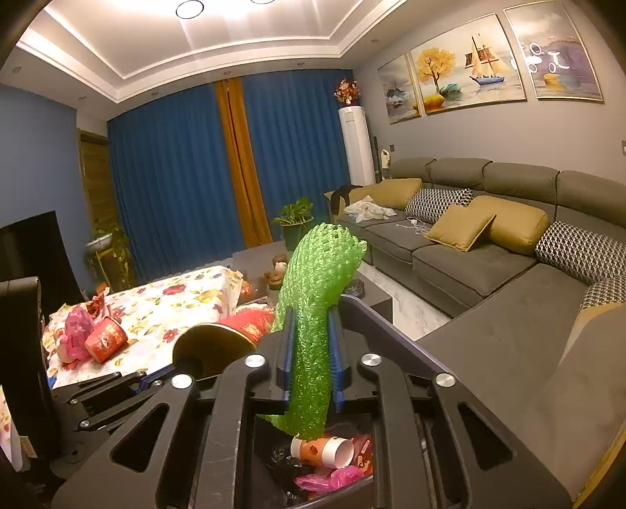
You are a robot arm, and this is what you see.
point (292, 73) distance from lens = 2.66 m
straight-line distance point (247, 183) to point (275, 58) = 1.69 m
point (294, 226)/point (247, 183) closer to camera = point (294, 226)
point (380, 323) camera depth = 0.25 m
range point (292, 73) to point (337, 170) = 1.59 m
